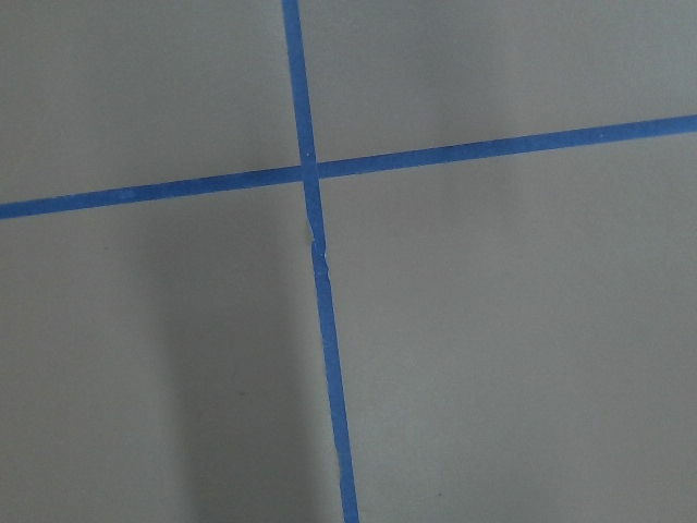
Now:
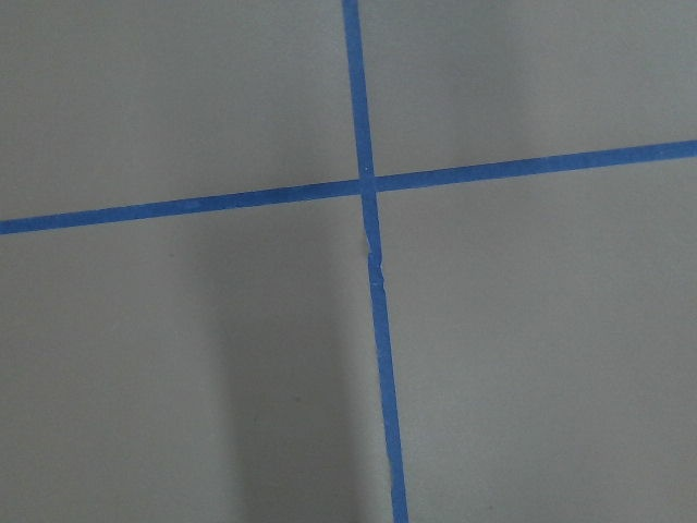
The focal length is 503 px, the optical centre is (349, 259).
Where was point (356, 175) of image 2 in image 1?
[297, 162]
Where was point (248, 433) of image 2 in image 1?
[193, 429]
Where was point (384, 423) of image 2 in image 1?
[332, 414]
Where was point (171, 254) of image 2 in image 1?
[106, 246]
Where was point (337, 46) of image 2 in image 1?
[274, 27]
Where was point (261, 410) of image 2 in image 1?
[205, 405]
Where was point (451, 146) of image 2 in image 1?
[394, 131]
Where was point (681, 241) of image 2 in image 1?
[622, 225]
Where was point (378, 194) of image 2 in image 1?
[320, 181]
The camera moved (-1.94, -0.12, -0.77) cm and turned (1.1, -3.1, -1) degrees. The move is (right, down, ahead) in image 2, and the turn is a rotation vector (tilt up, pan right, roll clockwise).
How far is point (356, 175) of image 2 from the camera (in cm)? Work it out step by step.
In image 1: (297, 162)
Lens distortion: small
Corrected for the turn = (297, 162) rotated by (-1.1, 3.1, 1) degrees = (326, 172)
Parallax in x = 326 - 356 = -30 px
Pixels from centre = 326 - 349 = -23 px
Depth = (focal length * move right - pixels from centre * move ahead) / parallax = (503 * (-1.94) - (-23) * (-0.77)) / (-30) = (-975.82 - 17.71) / (-30) = -993.53 / (-30) = 33.1 cm
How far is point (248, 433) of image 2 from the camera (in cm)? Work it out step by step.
In image 1: (193, 429)
Lens distortion: small
Corrected for the turn = (193, 429) rotated by (-1.1, 3.1, 1) degrees = (218, 435)
Parallax in x = 218 - 248 = -30 px
Pixels from centre = 218 - 349 = -131 px
Depth = (focal length * move right - pixels from centre * move ahead) / parallax = (503 * (-1.94) - (-131) * (-0.77)) / (-30) = (-975.82 - 100.87) / (-30) = -1076.69 / (-30) = 35.9 cm
